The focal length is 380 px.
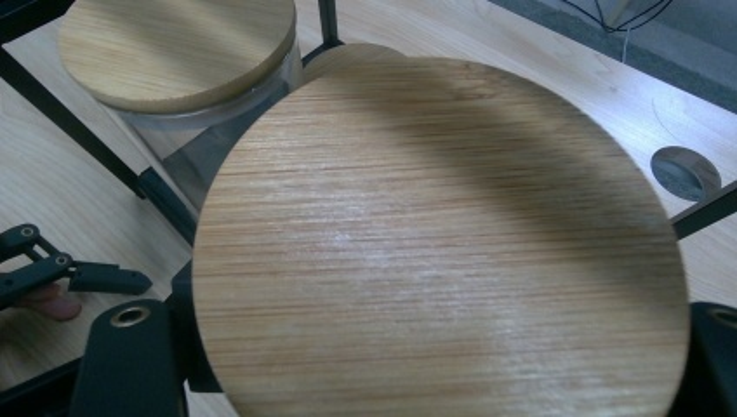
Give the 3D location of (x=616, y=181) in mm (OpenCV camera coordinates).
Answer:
(43, -5, 65)

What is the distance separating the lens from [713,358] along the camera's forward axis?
2.37 inches

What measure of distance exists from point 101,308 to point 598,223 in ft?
0.921

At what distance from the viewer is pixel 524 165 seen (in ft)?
0.217

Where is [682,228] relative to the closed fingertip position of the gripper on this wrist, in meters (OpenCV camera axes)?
(0.167, 0.002, 0.097)

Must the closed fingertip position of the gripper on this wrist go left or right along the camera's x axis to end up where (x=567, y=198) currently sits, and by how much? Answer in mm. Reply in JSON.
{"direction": "right", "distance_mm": 25}

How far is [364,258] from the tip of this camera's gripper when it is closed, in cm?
5.2

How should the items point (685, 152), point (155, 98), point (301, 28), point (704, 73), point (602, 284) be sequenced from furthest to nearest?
point (704, 73) → point (301, 28) → point (685, 152) → point (155, 98) → point (602, 284)

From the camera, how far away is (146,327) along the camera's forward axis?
7.1 cm

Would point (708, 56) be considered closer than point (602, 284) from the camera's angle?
No

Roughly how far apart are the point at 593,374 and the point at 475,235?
0.026 m

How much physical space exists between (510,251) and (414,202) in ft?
0.057

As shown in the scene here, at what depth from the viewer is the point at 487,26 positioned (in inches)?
14.28

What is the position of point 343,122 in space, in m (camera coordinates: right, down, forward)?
(-0.004, -0.016, 0.070)

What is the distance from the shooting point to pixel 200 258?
62 millimetres

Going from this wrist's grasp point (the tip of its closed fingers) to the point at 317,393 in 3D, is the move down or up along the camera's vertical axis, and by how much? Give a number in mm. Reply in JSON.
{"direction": "down", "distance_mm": 19}

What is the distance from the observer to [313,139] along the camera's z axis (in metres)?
0.069

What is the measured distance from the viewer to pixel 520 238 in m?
0.062

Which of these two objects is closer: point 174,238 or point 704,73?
point 174,238

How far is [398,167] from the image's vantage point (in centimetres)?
6.7

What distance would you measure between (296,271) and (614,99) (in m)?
0.359

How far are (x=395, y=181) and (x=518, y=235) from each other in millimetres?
22

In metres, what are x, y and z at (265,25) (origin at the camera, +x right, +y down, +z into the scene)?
(-0.030, -0.055, 0.112)

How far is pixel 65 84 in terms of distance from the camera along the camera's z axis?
0.328 m

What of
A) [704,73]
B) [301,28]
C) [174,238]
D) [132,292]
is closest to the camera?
[132,292]

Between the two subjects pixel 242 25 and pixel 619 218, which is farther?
pixel 242 25

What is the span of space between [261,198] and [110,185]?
27.8 centimetres
